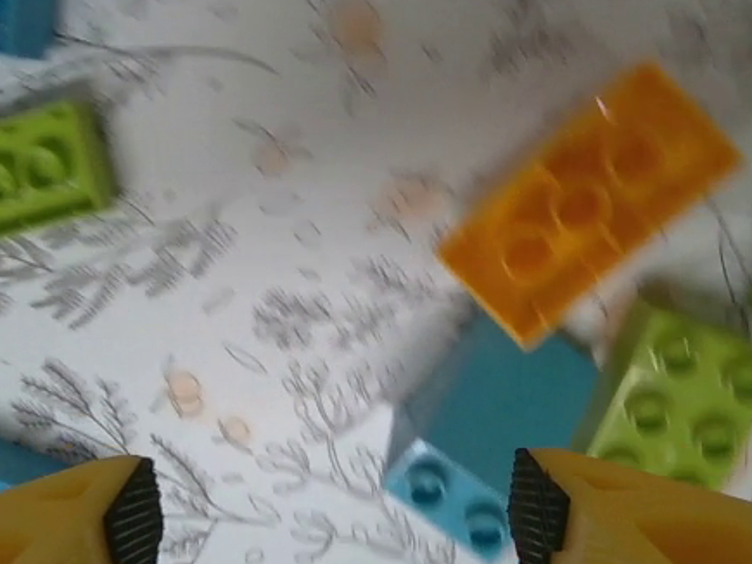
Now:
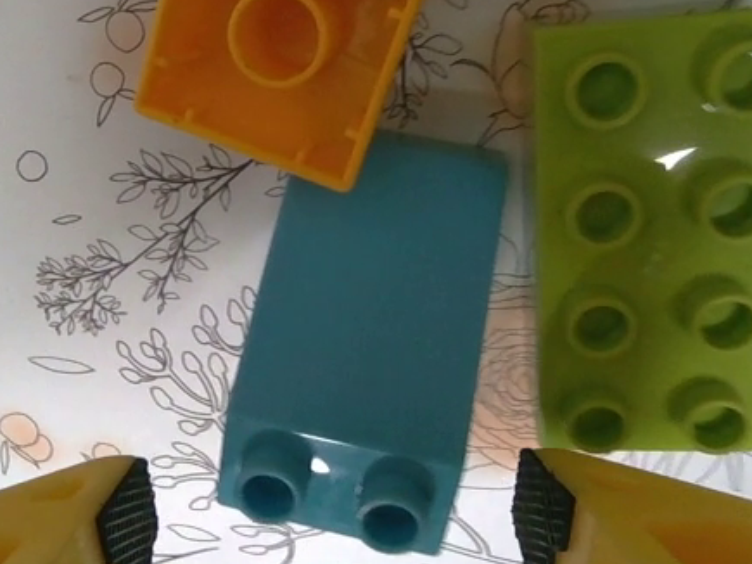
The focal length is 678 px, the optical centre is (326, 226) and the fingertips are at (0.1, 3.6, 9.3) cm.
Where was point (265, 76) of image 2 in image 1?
[512, 274]
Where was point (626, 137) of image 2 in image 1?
[678, 385]
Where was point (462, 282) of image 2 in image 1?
[564, 424]
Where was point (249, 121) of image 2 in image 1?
[492, 290]
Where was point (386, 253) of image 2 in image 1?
[525, 389]
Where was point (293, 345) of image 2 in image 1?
[465, 419]
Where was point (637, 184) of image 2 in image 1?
[673, 411]
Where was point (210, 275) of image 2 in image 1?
[380, 347]
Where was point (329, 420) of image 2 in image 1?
[476, 467]
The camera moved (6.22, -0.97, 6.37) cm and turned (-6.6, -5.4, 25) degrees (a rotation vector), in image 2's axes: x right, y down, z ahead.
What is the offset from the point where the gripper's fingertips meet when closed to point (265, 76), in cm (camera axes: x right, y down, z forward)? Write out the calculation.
Same point in image 1: (512, 274)
Lens distortion: small
Corrected for the turn = (512, 274) rotated by (6.6, 5.4, -25) degrees = (568, 98)
Shift in x = 568 - 265 = 303 px
Pixels from centre = 568 - 326 = 242 px
Depth = (focal length × move right - pixels from centre × move ahead) / shift = (678 × 6.22 - 242 × 6.37) / 303 = (4217.16 - 1541.54) / 303 = 2675.62 / 303 = 8.8 cm
Right of the camera = (x - centre x) × depth / focal length = (265 - 326) × 8.8 / 678 = -0.8 cm
Down from the camera = (y - centre y) × depth / focal length = (76 - 226) × 8.8 / 678 = -1.9 cm
From the fingertips = (right, down, depth) - fingertips = (-0.8, -1.9, 8.8) - (0.1, 3.6, 9.3) = (-0.9, -5.5, -0.5) cm
Between the fingers? no
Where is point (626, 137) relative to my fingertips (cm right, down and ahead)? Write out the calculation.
Same point in image 1: (678, 385)
Lens distortion: small
Corrected for the turn = (678, 385) rotated by (6.6, 5.4, -25) degrees = (779, 129)
Shift in x = 779 - 626 = 153 px
Pixels from centre = 779 - 326 = 453 px
Depth = (focal length × move right - pixels from centre × move ahead) / shift = (678 × 6.22 - 453 × 6.37) / 153 = (4217.16 - 2885.61) / 153 = 1331.55 / 153 = 8.7 cm
Right of the camera = (x - centre x) × depth / focal length = (626 - 326) × 8.7 / 678 = 3.8 cm
Down from the camera = (y - centre y) × depth / focal length = (137 - 226) × 8.7 / 678 = -1.1 cm
From the fingertips = (right, down, depth) - fingertips = (3.8, -1.1, 8.7) - (0.1, 3.6, 9.3) = (3.7, -4.7, -0.6) cm
Between the fingers? no
